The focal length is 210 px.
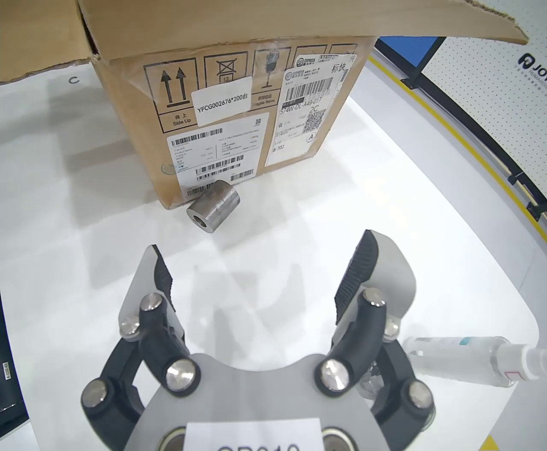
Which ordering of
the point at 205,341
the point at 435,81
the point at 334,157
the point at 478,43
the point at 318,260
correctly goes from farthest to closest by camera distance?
the point at 435,81 > the point at 478,43 > the point at 334,157 > the point at 318,260 > the point at 205,341

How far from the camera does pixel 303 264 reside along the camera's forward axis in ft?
0.80

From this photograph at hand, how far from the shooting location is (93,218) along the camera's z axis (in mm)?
224

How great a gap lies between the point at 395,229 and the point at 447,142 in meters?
1.78

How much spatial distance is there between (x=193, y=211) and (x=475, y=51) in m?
2.42

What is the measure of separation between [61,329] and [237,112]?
0.25m

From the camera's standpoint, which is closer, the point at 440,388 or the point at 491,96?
the point at 440,388

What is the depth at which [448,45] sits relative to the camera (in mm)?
1504

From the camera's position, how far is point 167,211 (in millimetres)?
241

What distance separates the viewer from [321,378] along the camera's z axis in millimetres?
55

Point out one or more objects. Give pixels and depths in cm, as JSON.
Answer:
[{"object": "small metal tube", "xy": [213, 206], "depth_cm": 20.8}]

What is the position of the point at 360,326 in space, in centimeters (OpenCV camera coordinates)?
(2.9, 3.3, 6.6)

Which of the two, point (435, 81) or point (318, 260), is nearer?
point (318, 260)

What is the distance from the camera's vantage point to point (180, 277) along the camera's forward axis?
0.21 meters

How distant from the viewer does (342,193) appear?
29.4 centimetres

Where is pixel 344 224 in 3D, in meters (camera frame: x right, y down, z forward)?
(0.096, 0.000, 0.274)

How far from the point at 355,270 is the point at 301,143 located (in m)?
0.20

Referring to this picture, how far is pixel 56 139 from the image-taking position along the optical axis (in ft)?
0.84
